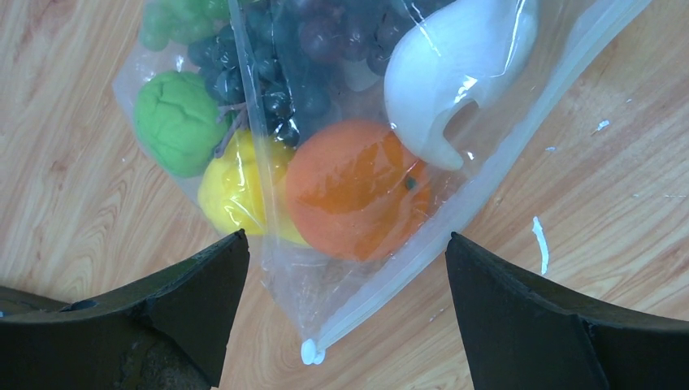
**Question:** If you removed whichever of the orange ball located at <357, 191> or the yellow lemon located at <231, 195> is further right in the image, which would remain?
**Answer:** the yellow lemon

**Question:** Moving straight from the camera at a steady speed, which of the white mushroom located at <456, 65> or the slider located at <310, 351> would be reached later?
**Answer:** the slider

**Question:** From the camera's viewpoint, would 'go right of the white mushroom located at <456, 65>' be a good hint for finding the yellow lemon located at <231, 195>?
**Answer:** no

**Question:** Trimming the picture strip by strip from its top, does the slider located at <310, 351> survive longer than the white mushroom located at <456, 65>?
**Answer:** yes

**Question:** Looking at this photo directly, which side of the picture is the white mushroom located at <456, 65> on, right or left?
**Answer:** right

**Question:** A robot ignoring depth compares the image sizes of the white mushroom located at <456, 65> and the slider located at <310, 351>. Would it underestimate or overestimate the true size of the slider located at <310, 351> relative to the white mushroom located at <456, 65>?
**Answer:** underestimate

